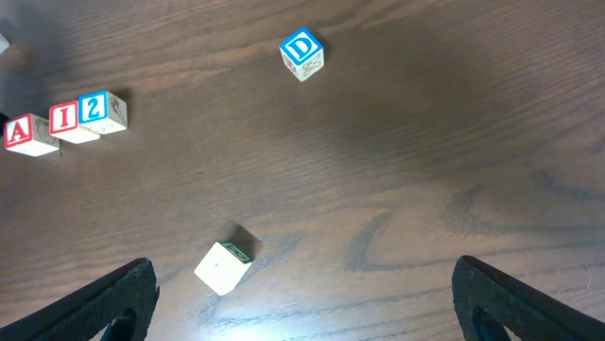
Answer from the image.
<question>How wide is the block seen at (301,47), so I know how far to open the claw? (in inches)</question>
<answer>Side to side, the width of the block seen at (301,47) is about 1.4 inches.</answer>
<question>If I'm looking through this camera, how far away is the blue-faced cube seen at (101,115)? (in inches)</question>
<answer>The scene depth at the blue-faced cube seen at (101,115) is 11.2 inches.</answer>
